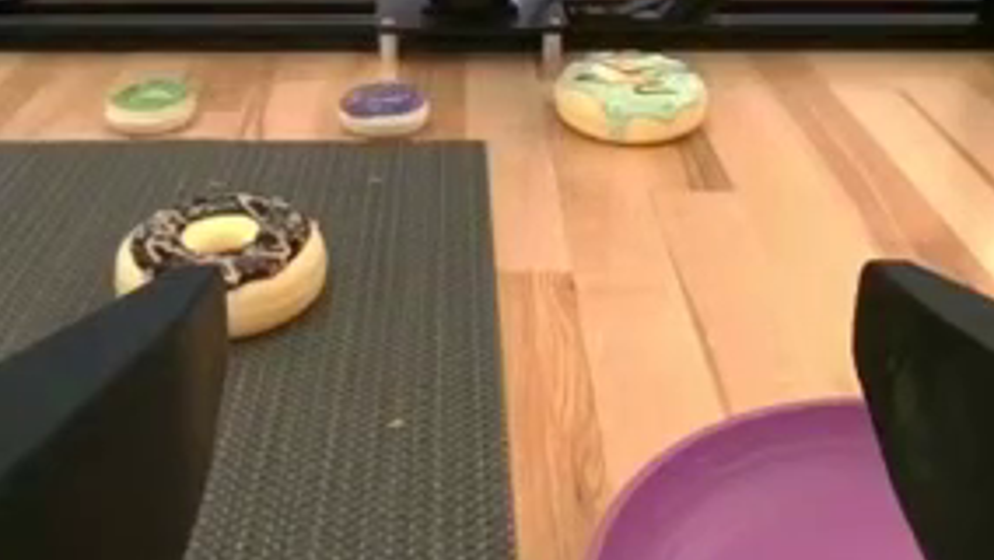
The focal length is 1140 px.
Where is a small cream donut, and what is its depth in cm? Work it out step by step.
Location: (152, 106)
Opposite edges: (106, 106), (194, 106)
Size in pixels = 194 - 106 = 88 px
Actual size ≈ 5.0 cm
Distance from the camera = focal length · actual size / size in pixels = 1140 · 5.0 / 88 = 64.8 cm
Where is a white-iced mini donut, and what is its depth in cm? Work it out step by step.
Location: (628, 92)
Opposite edges: (554, 98), (705, 98)
Size in pixels = 705 - 554 = 151 px
Actual size ≈ 8.0 cm
Distance from the camera = focal length · actual size / size in pixels = 1140 · 8.0 / 151 = 60.4 cm
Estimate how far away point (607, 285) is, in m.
0.467
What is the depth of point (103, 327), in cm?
9.0
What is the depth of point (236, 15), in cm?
79.0
